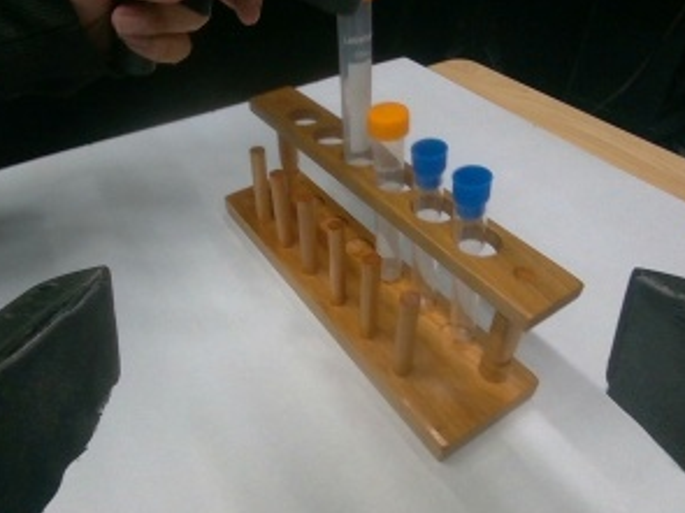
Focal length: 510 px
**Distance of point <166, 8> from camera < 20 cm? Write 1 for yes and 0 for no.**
0

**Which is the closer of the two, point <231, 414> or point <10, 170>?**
Point <231, 414>.

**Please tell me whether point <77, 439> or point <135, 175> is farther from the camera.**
Point <135, 175>.

